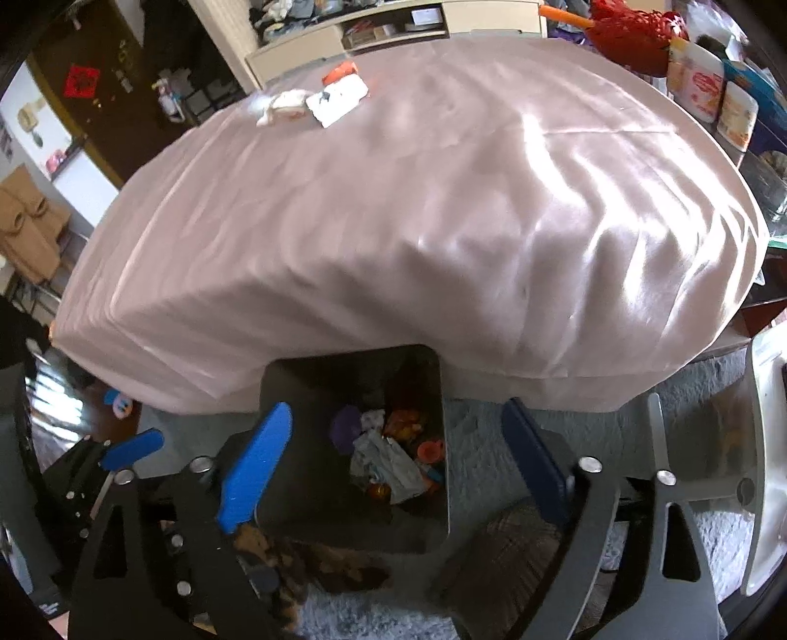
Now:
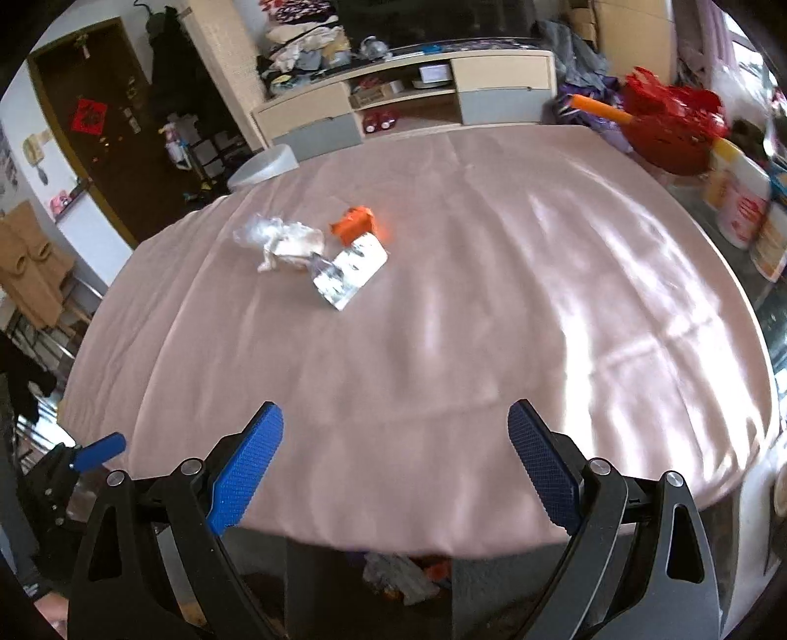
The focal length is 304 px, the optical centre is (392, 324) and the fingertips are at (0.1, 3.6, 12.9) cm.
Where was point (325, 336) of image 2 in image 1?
[311, 140]
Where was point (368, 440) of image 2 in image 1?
[343, 177]
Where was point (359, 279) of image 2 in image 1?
[344, 104]
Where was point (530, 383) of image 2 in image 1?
[488, 133]
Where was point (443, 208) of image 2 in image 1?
[419, 71]
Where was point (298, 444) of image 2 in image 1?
[277, 202]
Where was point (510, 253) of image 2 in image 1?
[472, 84]
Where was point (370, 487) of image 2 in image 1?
[341, 207]
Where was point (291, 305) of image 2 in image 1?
[284, 136]
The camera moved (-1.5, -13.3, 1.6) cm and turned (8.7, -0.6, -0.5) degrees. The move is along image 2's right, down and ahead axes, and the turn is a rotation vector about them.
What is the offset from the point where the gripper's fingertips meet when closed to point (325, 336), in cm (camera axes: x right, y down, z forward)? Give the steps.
Same point in image 1: (311, 140)
Lens distortion: too large to triangulate
Estimated depth ≈ 22.6 cm
Right of the camera = (x - centre x) * depth / focal length = (325 - 392) * 22.6 / 304 = -5.0 cm
Down from the camera = (y - centre y) * depth / focal length = (336 - 324) * 22.6 / 304 = 0.9 cm
Offset = (right, down, depth) - fingertips = (-5.0, 0.9, 22.6) - (0.1, 3.6, 12.9) = (-5.1, -2.7, 9.7) cm
Is that point where the fingertips would close? no
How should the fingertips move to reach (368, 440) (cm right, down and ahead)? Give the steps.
Same point in image 1: (343, 177)
Lens distortion: too large to triangulate
Estimated depth ≈ 17.0 cm
Right of the camera ≈ -1.4 cm
Down from the camera ≈ 6.9 cm
Offset = (right, down, depth) - fingertips = (-1.4, 6.9, 17.0) - (0.1, 3.6, 12.9) = (-1.5, 3.3, 4.1) cm
Is that point where the fingertips would close? no
